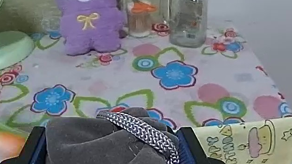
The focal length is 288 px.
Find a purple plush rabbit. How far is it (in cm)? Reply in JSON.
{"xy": [89, 7], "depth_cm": 58.2}
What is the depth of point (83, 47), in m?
0.60
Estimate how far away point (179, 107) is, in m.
0.43
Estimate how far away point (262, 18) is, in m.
0.70
